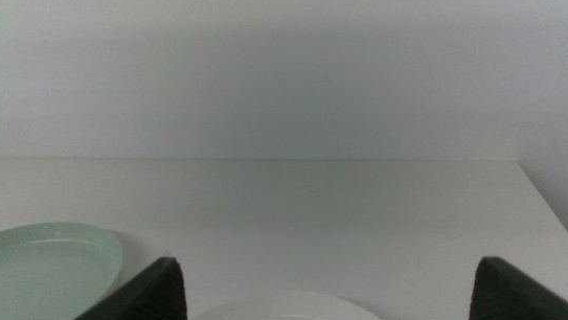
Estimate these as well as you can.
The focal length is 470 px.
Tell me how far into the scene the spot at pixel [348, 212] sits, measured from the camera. Roughly 52.5 cm.
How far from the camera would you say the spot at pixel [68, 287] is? Roughly 42.0 cm.
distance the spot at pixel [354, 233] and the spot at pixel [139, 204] Roughly 25.7 cm.
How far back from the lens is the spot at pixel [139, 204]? Roughly 56.5 cm.
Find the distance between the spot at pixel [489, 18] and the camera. Roughly 56.1 cm.
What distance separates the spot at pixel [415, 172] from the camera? Roughly 61.8 cm.
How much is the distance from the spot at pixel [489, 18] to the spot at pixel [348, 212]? Roughly 28.6 cm.
